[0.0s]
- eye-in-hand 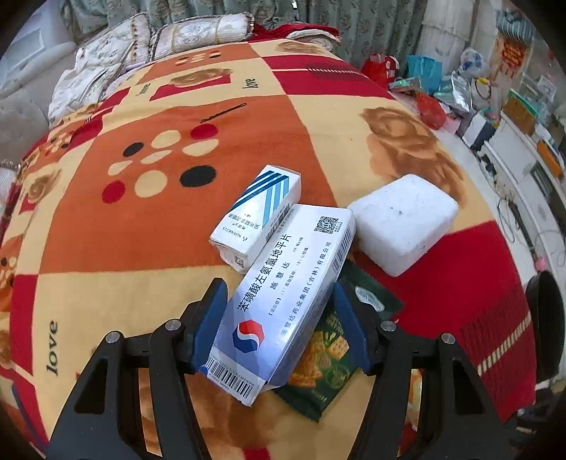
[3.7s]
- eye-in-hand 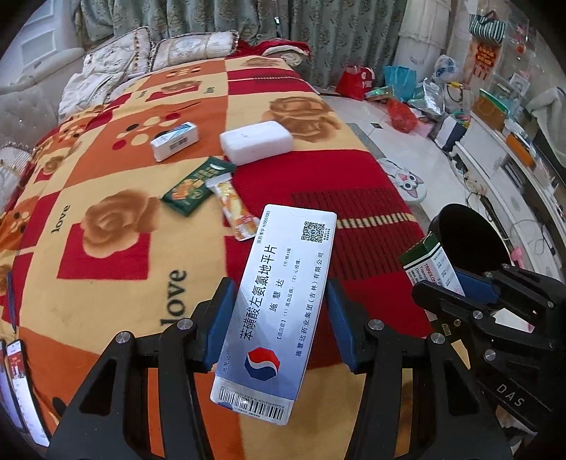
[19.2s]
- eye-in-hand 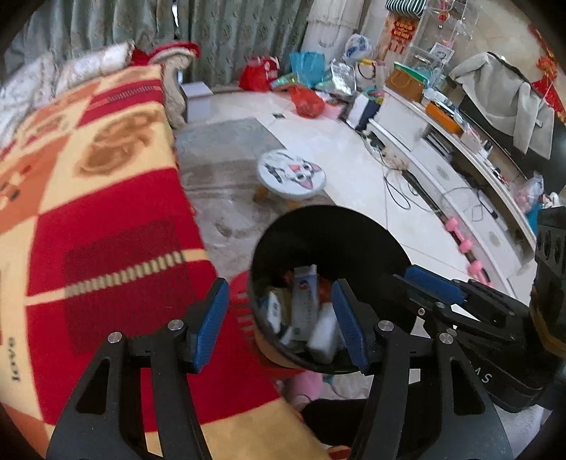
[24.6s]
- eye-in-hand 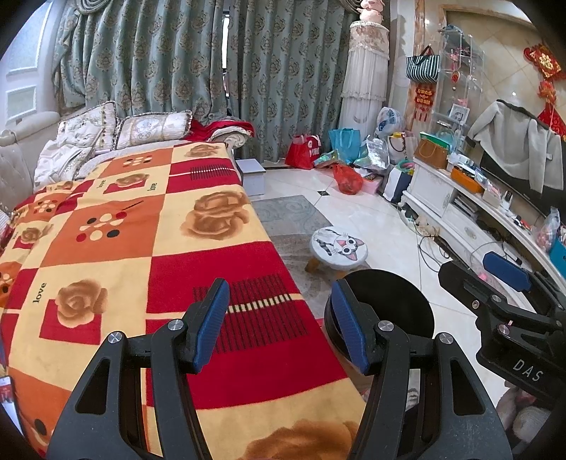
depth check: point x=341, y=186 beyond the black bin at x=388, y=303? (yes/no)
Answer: Yes
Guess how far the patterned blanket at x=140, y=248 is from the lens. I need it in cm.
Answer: 36.0
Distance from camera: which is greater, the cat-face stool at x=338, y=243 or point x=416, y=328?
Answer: cat-face stool at x=338, y=243
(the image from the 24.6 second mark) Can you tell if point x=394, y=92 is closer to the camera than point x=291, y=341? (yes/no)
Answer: No
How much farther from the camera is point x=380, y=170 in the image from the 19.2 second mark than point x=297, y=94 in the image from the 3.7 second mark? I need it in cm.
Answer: 81.8
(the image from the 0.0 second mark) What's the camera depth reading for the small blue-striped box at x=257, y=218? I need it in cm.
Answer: 13.0
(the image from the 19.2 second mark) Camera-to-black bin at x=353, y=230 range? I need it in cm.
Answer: 29.1
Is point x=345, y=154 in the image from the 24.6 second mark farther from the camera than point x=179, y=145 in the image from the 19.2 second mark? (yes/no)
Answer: Yes
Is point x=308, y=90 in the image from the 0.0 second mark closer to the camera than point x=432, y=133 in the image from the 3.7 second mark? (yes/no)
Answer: Yes
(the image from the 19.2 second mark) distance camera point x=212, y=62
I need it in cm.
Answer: 143.5
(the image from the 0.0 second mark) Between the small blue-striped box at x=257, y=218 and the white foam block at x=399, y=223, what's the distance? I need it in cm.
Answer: 9.2
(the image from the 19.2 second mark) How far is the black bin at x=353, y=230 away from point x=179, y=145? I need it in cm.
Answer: 108.3
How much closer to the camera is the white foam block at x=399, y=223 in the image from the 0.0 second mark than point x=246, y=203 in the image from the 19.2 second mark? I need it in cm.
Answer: 73.9
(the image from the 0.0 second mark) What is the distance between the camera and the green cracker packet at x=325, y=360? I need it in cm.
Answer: 10.5
